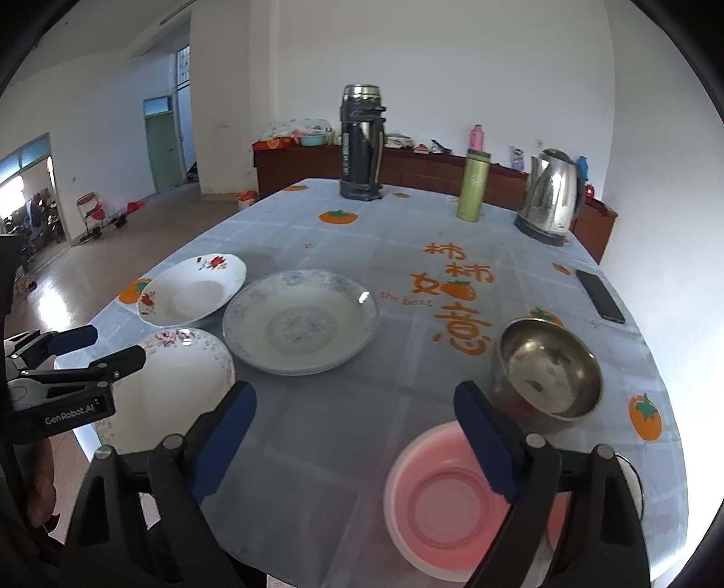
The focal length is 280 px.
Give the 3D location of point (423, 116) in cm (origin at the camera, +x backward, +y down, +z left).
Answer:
(-208.0, -181.4, -65.3)

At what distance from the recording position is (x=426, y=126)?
2.127m

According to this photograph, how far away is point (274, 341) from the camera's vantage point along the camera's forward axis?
0.299m

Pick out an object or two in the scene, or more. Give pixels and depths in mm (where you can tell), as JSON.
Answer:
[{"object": "dark flask", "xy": [362, 143], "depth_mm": 621}, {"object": "green bottle", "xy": [473, 186], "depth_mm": 579}, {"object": "shiny metal bowl", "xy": [550, 369], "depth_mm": 236}, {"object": "steel kettle", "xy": [550, 195], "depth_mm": 525}, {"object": "pink bowl", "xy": [446, 498], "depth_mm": 171}, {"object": "black phone", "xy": [600, 296]}]

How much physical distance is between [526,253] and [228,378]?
59.4 cm

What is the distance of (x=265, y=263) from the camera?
0.443 metres

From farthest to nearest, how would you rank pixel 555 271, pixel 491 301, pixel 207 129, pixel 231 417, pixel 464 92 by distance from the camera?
pixel 207 129 > pixel 464 92 > pixel 555 271 > pixel 491 301 > pixel 231 417

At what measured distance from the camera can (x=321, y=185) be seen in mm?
862

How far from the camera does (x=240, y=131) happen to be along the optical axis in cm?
273.6

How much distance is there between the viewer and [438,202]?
74.3cm

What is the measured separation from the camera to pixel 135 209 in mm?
3823

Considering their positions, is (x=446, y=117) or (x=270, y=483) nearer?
(x=270, y=483)

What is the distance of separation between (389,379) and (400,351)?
41mm

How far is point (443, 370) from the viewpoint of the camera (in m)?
0.275

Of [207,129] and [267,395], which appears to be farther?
[207,129]

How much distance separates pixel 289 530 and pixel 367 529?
5.7 cm

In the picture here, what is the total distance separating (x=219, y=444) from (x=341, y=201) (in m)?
0.713

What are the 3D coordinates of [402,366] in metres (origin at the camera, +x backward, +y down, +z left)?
(-0.280, 0.059, -0.050)
